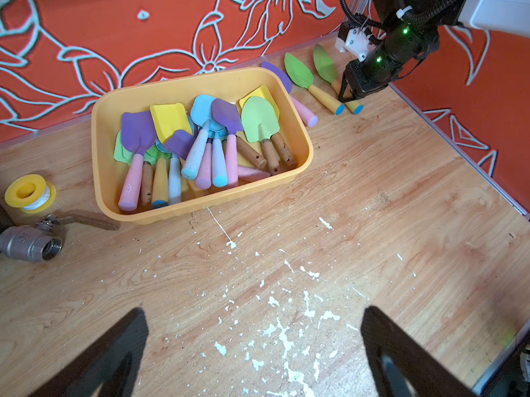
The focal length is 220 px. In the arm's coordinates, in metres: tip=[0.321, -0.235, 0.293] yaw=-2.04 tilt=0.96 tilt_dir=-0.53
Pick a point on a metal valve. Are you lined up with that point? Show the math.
Metal valve: at (30, 241)
Where the gripper would land if it went straight down: (237, 318)
Error right in the image ≈ -0.297 m
Error up in the image ≈ 0.092 m
Image right, in the arm's axes = (cos(yaw), sin(yaw)) = (cos(-2.04), sin(-2.04)) = (-0.452, -0.892)
Image up, in the arm's axes = (-sin(yaw), cos(yaw)) = (0.892, -0.452)
Move = error right × image right + error up × image up = -0.297 × (-0.452, -0.892) + 0.092 × (0.892, -0.452) = (0.216, 0.223) m
Goal = tip + move = (0.321, -0.235) + (0.216, 0.223) = (0.537, -0.012) m
Length of the move = √(0.216² + 0.223²) = 0.310 m
Lined up (within 0.02 m)? 0.310 ≥ 0.02, so no
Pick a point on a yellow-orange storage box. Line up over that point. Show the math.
Yellow-orange storage box: at (205, 78)
Where the gripper would land if it went straight down: (237, 318)
Error right in the image ≈ -0.076 m
Error up in the image ≈ 0.390 m
Image right, in the arm's axes = (cos(yaw), sin(yaw)) = (cos(-2.04), sin(-2.04)) = (-0.452, -0.892)
Image up, in the arm's axes = (-sin(yaw), cos(yaw)) = (0.892, -0.452)
Move = error right × image right + error up × image up = -0.076 × (-0.452, -0.892) + 0.390 × (0.892, -0.452) = (0.382, -0.108) m
Goal = tip + move = (0.321, -0.235) + (0.382, -0.108) = (0.703, -0.343) m
Length of the move = √(0.382² + (-0.108)²) = 0.397 m
Already lined up (within 0.02 m)? 0.397 ≥ 0.02, so no
